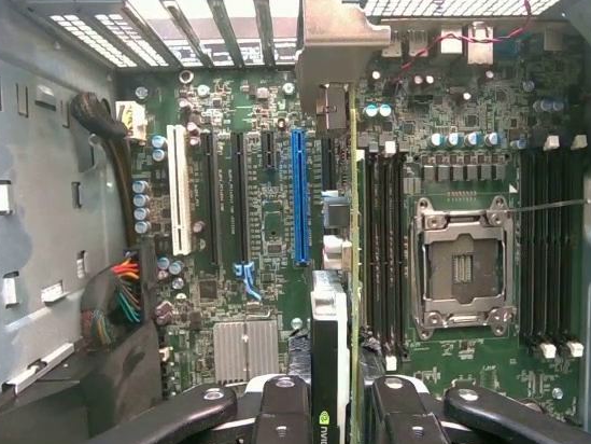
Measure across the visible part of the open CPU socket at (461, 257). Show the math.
Physical size ≈ 8.3 cm
Opposite edges: (461, 212), (463, 327)
Apparent size = √((463 − 461)² + (327 − 212)²) = 115 px
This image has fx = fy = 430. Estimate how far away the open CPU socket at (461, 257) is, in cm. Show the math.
Depth = focal length × physical size ÷ apparent size = 430 × 8.3 ÷ 115 = 31.0 cm
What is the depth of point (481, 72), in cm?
29.6
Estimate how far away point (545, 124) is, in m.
0.301
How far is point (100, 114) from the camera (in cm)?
23.2
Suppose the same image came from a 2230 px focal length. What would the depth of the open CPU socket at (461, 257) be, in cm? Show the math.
Depth = focal length × physical size ÷ apparent size = 2230 × 8.3 ÷ 115 = 160.9 cm
